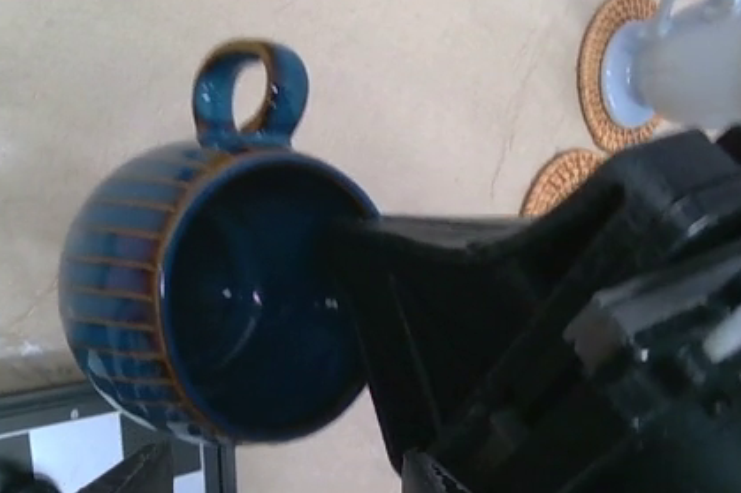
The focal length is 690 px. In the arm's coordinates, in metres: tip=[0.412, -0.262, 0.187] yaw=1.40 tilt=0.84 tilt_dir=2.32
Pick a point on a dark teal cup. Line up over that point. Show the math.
Dark teal cup: at (204, 315)
Going straight down, the gripper lands at: (229, 427)
Error right in the picture ≈ 0.011 m (measured in the arm's xy plane; from this camera angle, the point appears left of the landing spot)
Error up in the picture ≈ 0.021 m
Picture right, in the arm's axes = (cos(yaw), sin(yaw)) = (cos(1.40), sin(1.40)) = (0.170, 0.985)
Picture up, in the arm's axes = (-sin(yaw), cos(yaw)) = (-0.985, 0.170)
Move = error right * picture right + error up * picture up = 0.011 * (0.170, 0.985) + 0.021 * (-0.985, 0.170) = (-0.019, 0.014) m
New position = tip + move = (0.412, -0.262) + (-0.019, 0.014) = (0.393, -0.248) m
Length of the move = sqrt((-0.019)^2 + 0.014^2) = 0.024 m
Lined up before the move (within 0.02 m)? 0.024 >= 0.02, so no
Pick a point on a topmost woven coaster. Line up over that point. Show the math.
Topmost woven coaster: at (625, 6)
Going straight down, the gripper lands at: (229, 427)
Error right in the picture ≈ 0.351 m
Error up in the picture ≈ 0.177 m
Picture right, in the arm's axes = (cos(yaw), sin(yaw)) = (cos(1.40), sin(1.40)) = (0.170, 0.985)
Picture up, in the arm's axes = (-sin(yaw), cos(yaw)) = (-0.985, 0.170)
Move = error right * picture right + error up * picture up = 0.351 * (0.170, 0.985) + 0.177 * (-0.985, 0.170) = (-0.115, 0.376) m
New position = tip + move = (0.412, -0.262) + (-0.115, 0.376) = (0.297, 0.114) m
Length of the move = sqrt((-0.115)^2 + 0.376^2) = 0.393 m
Lined up before the move (within 0.02 m)? 0.393 >= 0.02, so no
